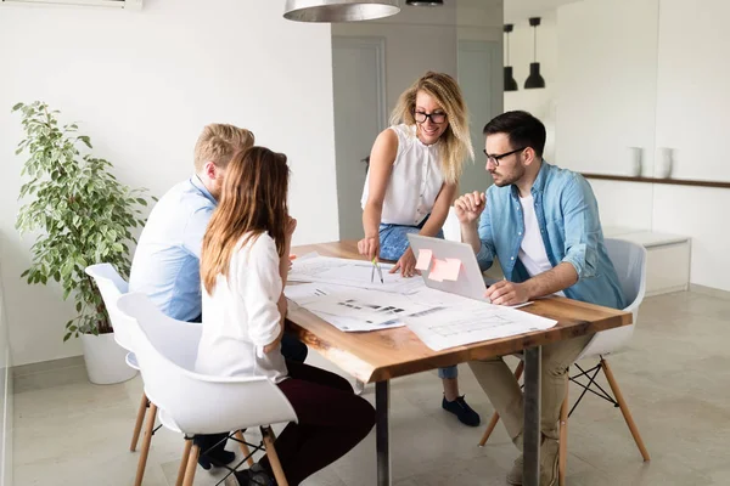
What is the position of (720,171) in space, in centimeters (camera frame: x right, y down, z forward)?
(254, -51, 498)

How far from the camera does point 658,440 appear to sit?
280cm

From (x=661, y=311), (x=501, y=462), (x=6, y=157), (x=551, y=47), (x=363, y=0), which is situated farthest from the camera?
(x=551, y=47)

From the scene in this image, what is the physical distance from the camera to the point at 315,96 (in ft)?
14.0

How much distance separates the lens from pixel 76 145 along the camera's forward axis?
146 inches

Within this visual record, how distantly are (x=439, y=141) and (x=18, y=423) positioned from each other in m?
2.27

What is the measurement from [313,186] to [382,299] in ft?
7.53

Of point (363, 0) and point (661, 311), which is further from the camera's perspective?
point (661, 311)

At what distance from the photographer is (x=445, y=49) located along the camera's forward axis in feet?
20.3

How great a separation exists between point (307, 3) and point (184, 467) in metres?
1.48

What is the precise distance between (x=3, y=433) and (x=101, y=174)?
1.51 meters

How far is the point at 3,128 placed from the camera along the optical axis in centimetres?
355

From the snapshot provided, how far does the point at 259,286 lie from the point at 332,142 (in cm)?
265

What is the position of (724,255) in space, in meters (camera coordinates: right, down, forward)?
(2.60, 0.09, 5.05)

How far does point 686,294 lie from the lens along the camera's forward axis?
5172 mm

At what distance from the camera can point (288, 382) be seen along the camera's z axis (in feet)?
6.36

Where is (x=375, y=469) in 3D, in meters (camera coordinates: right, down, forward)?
(0.04, 0.86, 2.64)

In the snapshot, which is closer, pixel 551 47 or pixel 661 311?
pixel 661 311

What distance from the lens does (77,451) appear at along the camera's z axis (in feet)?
9.40

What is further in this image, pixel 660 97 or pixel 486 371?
pixel 660 97

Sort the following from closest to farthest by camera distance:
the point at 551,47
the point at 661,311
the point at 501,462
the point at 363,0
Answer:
the point at 363,0 → the point at 501,462 → the point at 661,311 → the point at 551,47

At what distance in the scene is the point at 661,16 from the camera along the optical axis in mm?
5312

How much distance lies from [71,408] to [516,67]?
4.17 metres
